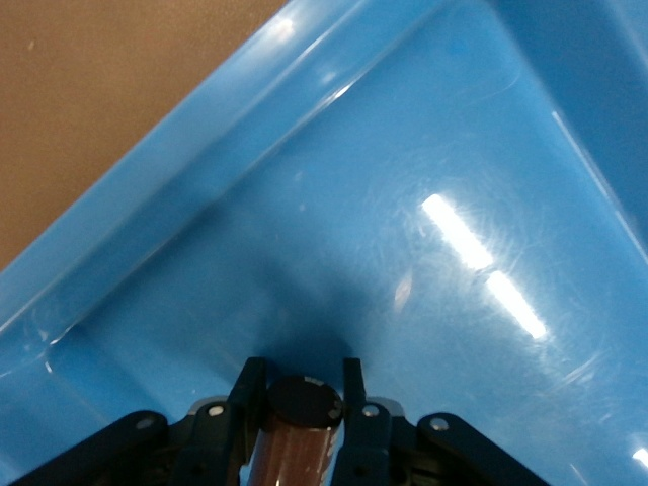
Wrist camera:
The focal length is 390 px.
Q1. Using depth, how far is the surface at x=247, y=463 from the surface at x=194, y=171 (centimeters)? Roughly is fine.
A1. Around 10 cm.

Q2. What's the depth of the surface at x=194, y=171 in this frame (centimeters)? Roughly is fine.
A2. Around 12 cm.

Q3. Depth reading at the surface at x=499, y=307 (centimeters)? Roughly is fine.
A3. Around 15 cm.

Q4. Quick sanity check: the surface at x=556, y=72 more than 10 cm out from the camera? True or false?
A4. True.

Q5. Assess if the surface at x=247, y=463 is at a larger distance from the camera than the surface at x=229, y=318. True or false?
A5. False.

Q6. Any idea how far the surface at x=267, y=340 is from the surface at x=556, y=72 (centimeters)? Roughly is fine.
A6. Around 14 cm.

